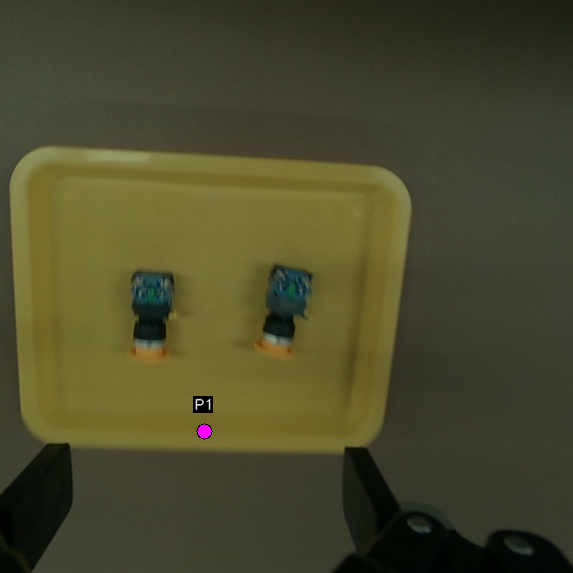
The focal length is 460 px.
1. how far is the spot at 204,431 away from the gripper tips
28.5 cm
